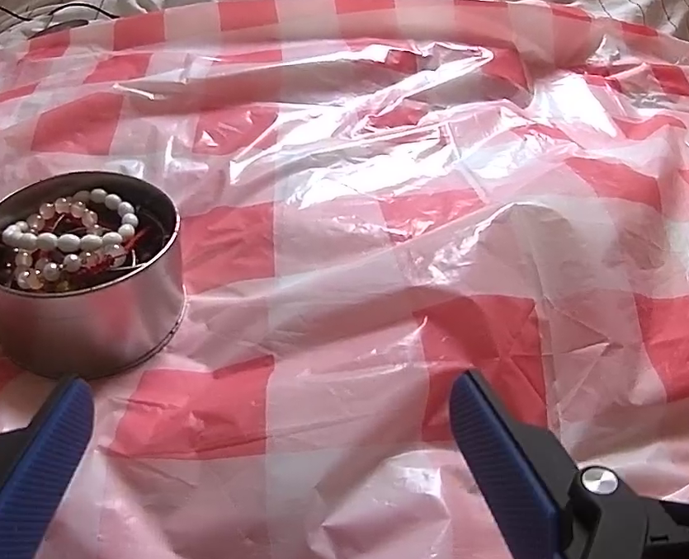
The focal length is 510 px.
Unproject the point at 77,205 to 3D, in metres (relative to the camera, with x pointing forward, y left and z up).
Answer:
(0.222, 0.130, 0.036)

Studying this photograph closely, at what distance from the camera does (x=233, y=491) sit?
15.0cm

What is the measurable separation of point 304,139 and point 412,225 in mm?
110

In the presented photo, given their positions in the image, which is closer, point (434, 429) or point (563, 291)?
point (434, 429)

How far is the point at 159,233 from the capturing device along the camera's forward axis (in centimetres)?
21.9

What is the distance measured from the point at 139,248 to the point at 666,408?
24.2 cm

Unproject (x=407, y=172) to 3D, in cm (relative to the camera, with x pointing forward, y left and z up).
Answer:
(29.7, -3.8, 6.3)

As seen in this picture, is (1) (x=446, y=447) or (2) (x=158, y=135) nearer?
(1) (x=446, y=447)

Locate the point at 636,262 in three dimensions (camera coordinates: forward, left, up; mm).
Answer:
(217, -142, 6)

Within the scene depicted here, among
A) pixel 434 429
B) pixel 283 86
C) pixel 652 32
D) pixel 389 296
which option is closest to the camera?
pixel 434 429

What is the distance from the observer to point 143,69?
366 mm

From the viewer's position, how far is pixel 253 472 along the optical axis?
15.3 centimetres

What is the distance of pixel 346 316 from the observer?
20.0cm

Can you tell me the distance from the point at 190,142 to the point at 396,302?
0.193 metres

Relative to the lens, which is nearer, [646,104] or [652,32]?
[646,104]

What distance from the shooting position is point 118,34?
1.421 feet

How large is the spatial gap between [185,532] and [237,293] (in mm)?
114

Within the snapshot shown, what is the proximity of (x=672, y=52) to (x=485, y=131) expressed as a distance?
35.5cm

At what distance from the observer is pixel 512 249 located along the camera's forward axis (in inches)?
8.41

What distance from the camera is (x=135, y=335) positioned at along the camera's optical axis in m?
0.196

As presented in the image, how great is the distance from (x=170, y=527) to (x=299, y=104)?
295 millimetres

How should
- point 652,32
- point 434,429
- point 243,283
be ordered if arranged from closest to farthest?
1. point 434,429
2. point 243,283
3. point 652,32

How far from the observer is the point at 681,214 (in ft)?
0.824
